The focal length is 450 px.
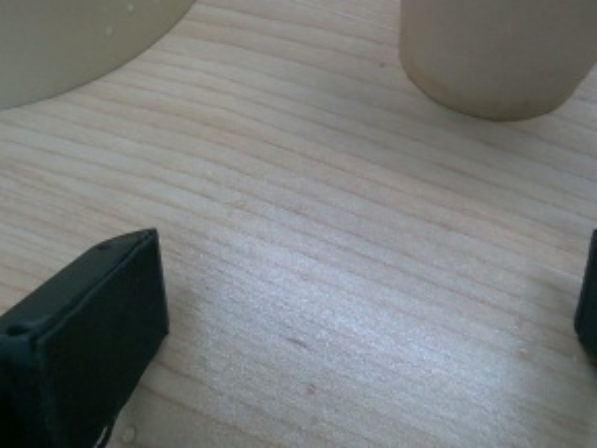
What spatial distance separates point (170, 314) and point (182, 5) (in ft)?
0.324

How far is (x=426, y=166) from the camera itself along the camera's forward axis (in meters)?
0.118

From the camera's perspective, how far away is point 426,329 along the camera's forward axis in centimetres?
10.0

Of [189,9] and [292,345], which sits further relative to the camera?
[189,9]

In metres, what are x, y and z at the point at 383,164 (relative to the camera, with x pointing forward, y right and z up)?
(0.119, 0.023, 0.016)

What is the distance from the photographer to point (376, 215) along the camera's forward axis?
113mm

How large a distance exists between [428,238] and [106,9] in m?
0.104

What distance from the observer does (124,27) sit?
0.130 metres

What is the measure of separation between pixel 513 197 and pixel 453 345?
4.3cm

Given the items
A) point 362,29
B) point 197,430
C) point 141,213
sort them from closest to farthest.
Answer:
point 197,430 → point 141,213 → point 362,29

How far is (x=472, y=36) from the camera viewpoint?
98mm

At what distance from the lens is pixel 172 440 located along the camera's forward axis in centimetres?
9.5

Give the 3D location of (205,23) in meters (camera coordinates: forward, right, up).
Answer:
(0.145, -0.030, 0.064)

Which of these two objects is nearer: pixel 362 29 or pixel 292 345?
pixel 292 345

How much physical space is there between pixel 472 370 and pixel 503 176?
0.051 meters

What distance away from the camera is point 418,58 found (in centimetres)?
11.9

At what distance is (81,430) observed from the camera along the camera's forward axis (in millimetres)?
63
